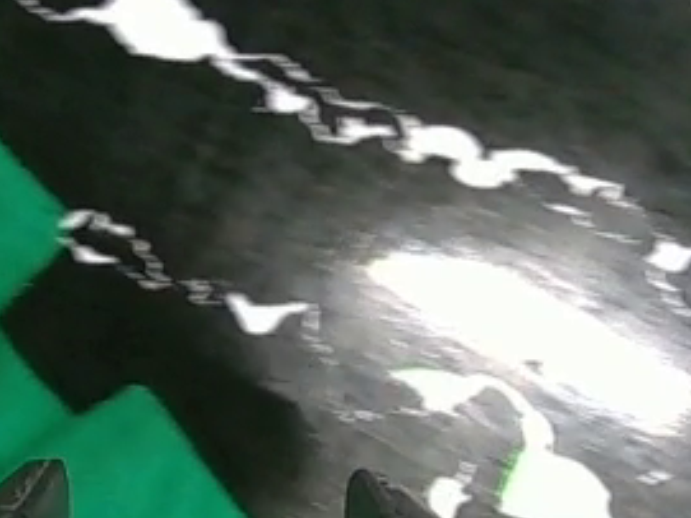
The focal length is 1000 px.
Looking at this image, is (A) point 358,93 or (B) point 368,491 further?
(A) point 358,93

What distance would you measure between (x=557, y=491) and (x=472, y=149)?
0.205 ft

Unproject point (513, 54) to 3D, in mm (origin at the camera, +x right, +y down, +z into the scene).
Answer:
(27, -33, 172)

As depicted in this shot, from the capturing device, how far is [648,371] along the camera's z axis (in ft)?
0.595

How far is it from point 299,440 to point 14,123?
0.233 ft

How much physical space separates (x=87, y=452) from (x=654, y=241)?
0.103m

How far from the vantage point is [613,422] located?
7.13 inches

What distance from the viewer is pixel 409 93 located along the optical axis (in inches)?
6.66

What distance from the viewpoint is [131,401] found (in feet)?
0.538

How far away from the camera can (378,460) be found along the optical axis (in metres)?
0.174

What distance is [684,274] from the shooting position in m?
0.181

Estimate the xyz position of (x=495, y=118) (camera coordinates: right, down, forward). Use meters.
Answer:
(0.024, -0.023, 0.172)

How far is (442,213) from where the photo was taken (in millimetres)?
172

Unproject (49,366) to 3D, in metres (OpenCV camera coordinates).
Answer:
(-0.050, 0.018, 0.162)

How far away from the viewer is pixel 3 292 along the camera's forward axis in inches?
6.17

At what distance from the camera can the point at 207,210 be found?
0.165 meters

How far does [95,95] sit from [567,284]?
0.281ft

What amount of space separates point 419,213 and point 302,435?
43 millimetres

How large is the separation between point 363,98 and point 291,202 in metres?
0.020
